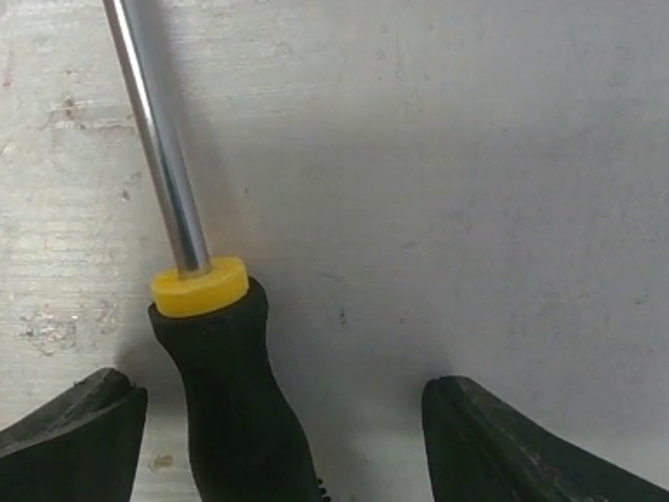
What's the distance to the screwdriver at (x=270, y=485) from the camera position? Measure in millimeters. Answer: About 131 millimeters.
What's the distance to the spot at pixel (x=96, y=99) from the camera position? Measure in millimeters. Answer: About 128 millimeters.
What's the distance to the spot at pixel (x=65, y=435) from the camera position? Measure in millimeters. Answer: About 102 millimeters.
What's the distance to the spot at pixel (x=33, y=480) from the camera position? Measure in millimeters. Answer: About 89 millimeters.
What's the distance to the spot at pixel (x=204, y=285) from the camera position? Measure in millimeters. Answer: About 125 millimeters.
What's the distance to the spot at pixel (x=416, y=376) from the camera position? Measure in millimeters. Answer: About 148 millimeters.
